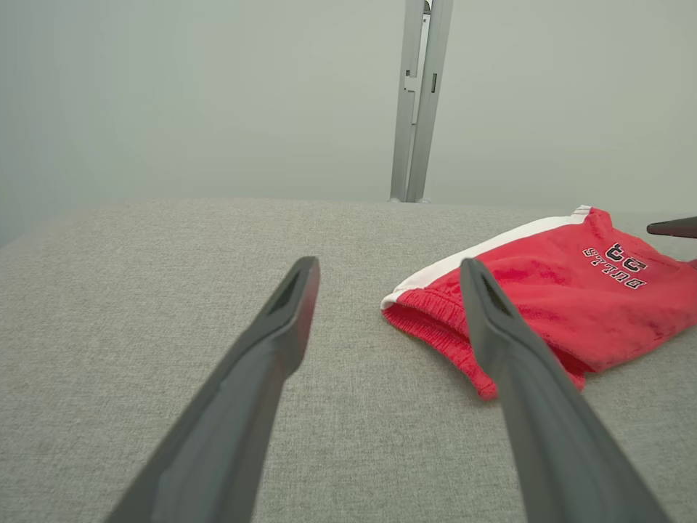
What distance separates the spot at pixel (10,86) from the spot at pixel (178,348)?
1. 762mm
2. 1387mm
1
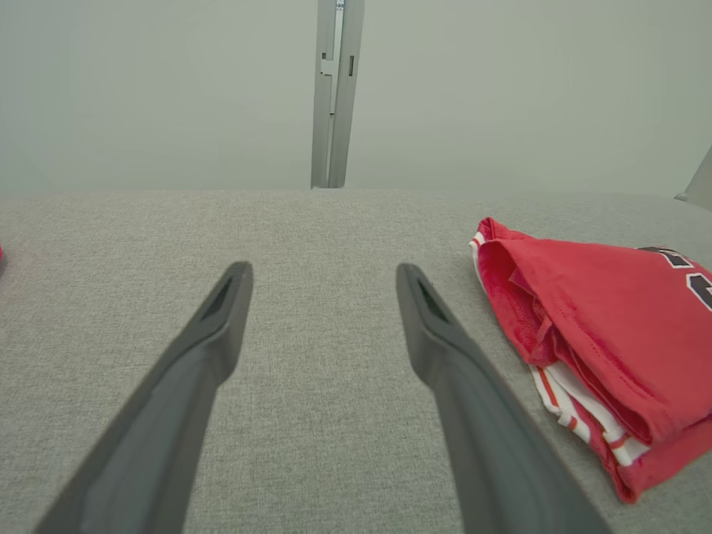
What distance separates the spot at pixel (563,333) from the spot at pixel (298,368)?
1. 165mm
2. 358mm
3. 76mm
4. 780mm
1
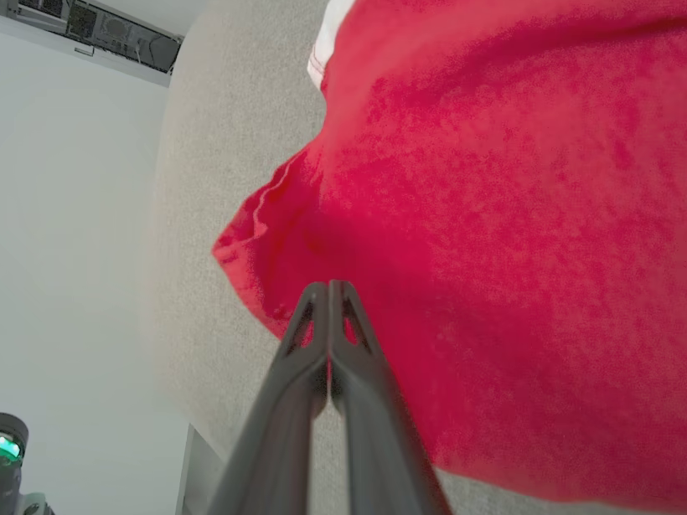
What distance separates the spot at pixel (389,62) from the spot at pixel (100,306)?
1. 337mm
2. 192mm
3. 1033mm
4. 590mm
3
